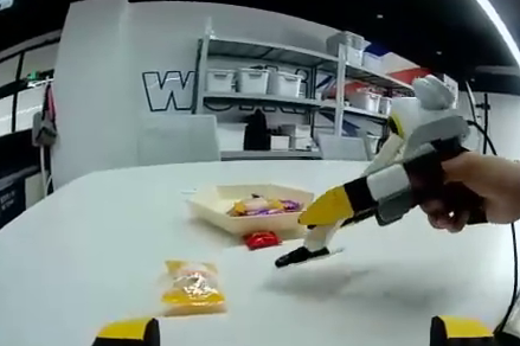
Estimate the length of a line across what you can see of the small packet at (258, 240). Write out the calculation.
True size ≈ 4.2 cm
Edge pixels: (245, 243), (277, 236)
Size in pixels = √((277 − 245)² + (243 − 236)²) = 33 px
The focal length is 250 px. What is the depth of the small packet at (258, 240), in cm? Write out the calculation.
Depth = focal length × true size ÷ size in pixels = 250 × 4.2 ÷ 33 = 31.8 cm
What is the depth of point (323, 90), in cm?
301.2
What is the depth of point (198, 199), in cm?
40.6
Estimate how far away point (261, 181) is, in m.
0.723
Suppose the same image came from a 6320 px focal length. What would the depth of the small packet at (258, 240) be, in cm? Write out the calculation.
Depth = focal length × true size ÷ size in pixels = 6320 × 4.2 ÷ 33 = 804.4 cm
